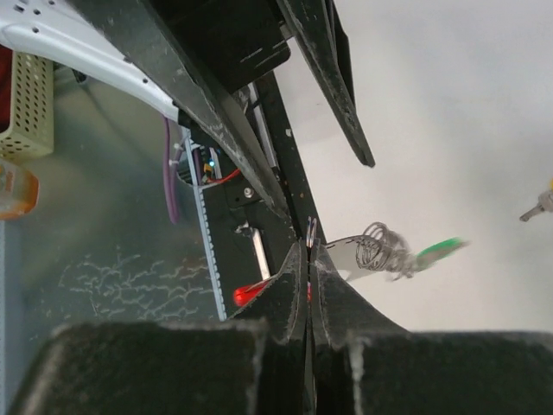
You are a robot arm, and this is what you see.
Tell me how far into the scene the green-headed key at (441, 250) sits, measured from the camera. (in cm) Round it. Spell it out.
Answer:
Forty-four centimetres
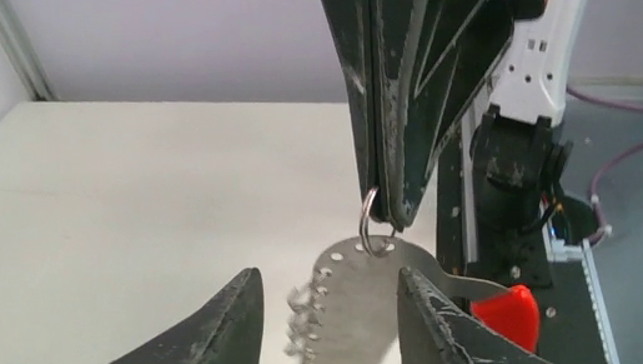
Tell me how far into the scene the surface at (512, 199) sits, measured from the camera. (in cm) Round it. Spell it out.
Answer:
Fifty-five centimetres
